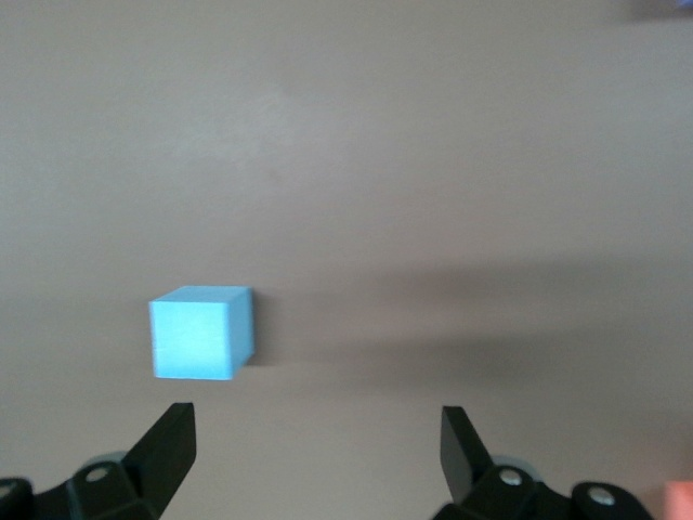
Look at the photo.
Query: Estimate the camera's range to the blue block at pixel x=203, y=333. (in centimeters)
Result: Somewhere near 31.1 centimeters.
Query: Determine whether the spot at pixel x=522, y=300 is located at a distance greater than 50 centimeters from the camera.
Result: no
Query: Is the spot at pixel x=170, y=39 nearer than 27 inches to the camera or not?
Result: yes
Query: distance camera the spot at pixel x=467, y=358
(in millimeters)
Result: Estimated at 367 millimeters.
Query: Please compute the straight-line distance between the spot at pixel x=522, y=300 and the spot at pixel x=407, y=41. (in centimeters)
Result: ~23.3 centimeters
